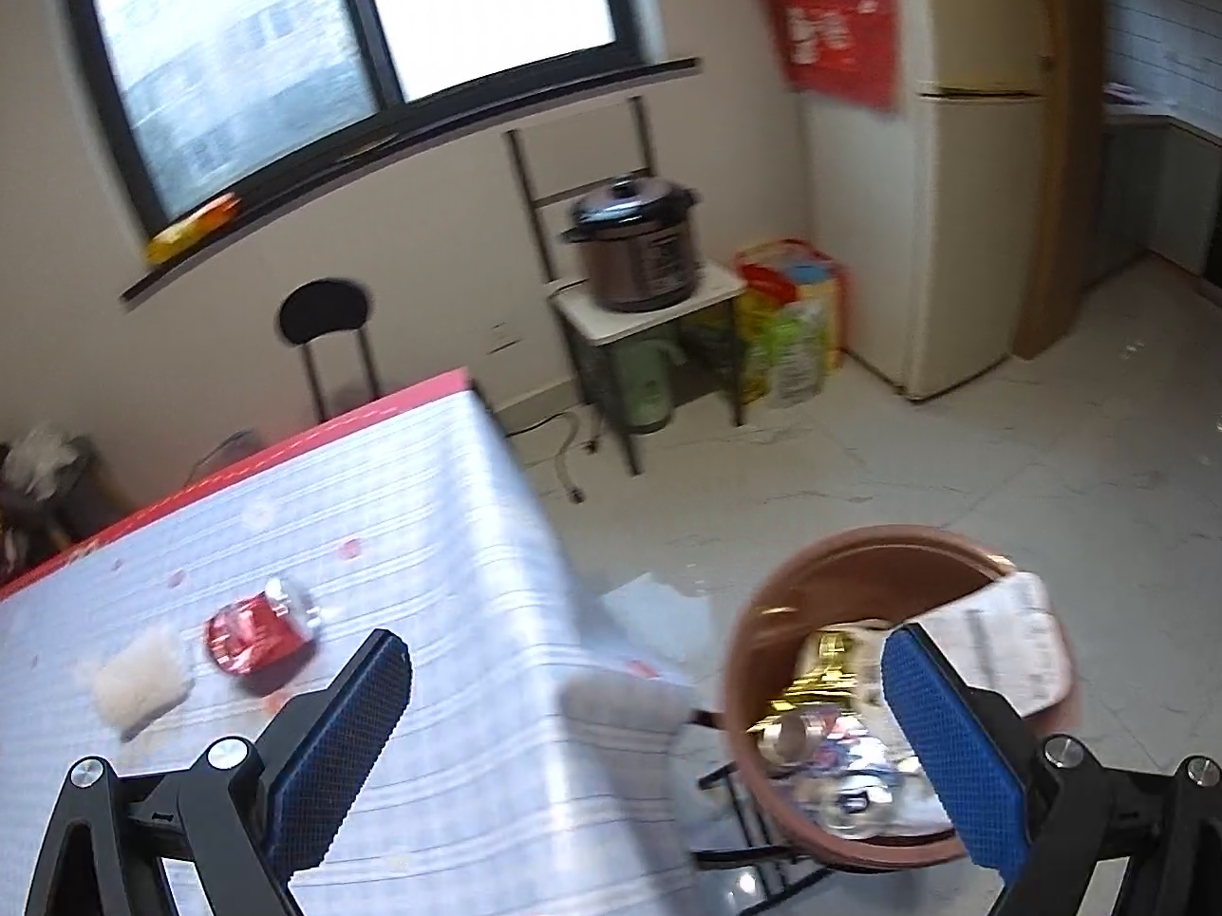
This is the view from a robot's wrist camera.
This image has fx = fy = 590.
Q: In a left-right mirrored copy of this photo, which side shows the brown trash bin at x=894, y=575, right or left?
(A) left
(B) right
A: A
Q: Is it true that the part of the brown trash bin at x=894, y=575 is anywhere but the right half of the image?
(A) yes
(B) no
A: B
